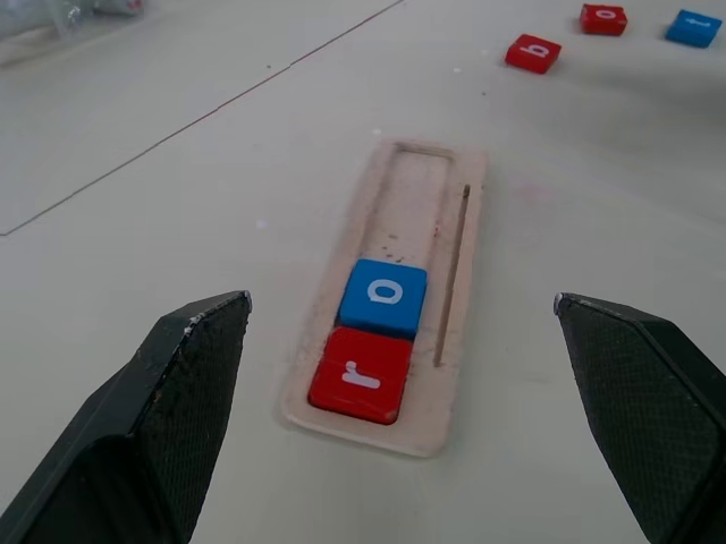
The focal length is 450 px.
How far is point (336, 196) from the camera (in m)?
0.209
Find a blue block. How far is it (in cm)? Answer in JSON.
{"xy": [381, 303], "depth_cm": 17.2}
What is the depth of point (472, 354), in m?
0.162
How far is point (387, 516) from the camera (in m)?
0.128
